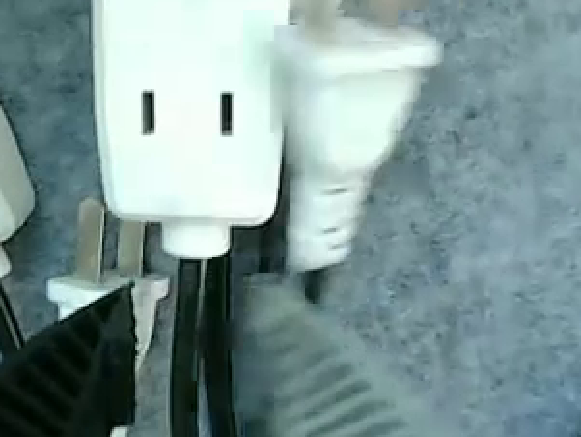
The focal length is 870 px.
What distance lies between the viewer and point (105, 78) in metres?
0.134

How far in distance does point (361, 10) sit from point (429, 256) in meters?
0.050

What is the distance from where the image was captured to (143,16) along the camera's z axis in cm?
13.1

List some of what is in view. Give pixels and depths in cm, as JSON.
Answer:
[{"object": "white double socket block", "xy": [166, 60], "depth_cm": 13.3}]

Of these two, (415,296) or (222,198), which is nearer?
(222,198)

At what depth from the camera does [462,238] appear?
0.177 m

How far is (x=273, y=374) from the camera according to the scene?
0.361 feet

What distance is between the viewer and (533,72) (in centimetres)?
16.9

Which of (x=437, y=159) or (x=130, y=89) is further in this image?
(x=437, y=159)

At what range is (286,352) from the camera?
0.377ft

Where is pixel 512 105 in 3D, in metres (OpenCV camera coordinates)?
(0.041, -0.021, 0.170)

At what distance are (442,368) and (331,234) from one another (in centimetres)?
5.1

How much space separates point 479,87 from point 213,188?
0.060 m

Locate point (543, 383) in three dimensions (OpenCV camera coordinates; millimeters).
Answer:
(50, 33, 184)

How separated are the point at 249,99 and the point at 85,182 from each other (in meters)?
0.050

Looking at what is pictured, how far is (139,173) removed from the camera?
138mm

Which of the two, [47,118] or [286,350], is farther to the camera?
[47,118]

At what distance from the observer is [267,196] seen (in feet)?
0.460
